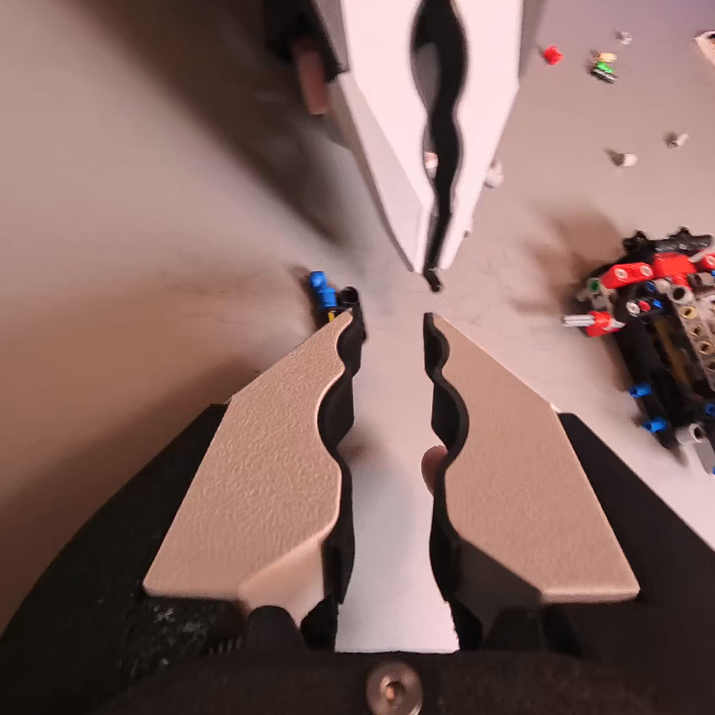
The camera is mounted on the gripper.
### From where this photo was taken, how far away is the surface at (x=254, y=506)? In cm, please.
7.6

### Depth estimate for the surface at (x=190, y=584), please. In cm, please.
6.6

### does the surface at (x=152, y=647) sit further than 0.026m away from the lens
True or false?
true

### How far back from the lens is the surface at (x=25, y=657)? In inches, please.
2.3

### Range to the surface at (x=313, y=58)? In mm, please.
149

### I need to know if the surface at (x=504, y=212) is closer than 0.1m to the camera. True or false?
false

